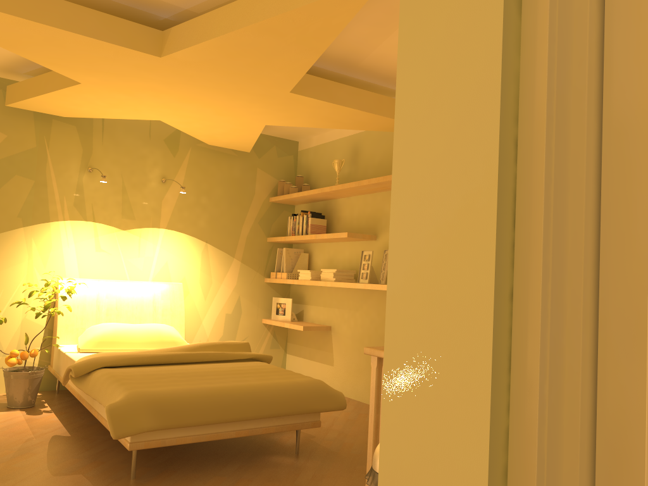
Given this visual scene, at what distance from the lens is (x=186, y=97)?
376 centimetres

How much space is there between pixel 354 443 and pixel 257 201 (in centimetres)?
279

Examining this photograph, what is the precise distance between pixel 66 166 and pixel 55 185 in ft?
0.59

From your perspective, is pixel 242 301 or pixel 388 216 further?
pixel 242 301

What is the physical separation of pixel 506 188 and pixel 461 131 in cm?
18

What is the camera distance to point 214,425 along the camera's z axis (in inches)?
109

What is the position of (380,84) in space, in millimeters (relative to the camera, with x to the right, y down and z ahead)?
(405, -1134, 4014)

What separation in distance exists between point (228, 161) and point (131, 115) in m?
1.23

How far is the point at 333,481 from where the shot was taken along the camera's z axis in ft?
9.06

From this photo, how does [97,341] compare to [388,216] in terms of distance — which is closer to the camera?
[97,341]

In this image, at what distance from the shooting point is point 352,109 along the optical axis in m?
3.82

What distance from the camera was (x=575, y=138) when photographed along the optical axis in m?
1.21

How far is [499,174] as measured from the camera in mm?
1192

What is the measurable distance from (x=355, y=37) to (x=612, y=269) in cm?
248

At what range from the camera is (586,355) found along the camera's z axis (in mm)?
1166

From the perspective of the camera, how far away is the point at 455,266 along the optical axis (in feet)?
4.15

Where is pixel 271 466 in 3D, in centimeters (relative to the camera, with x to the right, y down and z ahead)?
(-28, 117, 293)

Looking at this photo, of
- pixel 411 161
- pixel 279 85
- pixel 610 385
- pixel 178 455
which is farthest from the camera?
pixel 279 85

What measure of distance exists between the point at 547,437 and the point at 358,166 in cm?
394

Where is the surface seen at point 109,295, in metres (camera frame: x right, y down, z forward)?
(-1.75, 0.43, 4.60)

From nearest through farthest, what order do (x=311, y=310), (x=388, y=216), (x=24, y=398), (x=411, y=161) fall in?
(x=411, y=161), (x=24, y=398), (x=388, y=216), (x=311, y=310)

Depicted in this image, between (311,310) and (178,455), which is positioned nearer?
(178,455)

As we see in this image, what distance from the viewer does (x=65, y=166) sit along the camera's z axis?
4.54 m
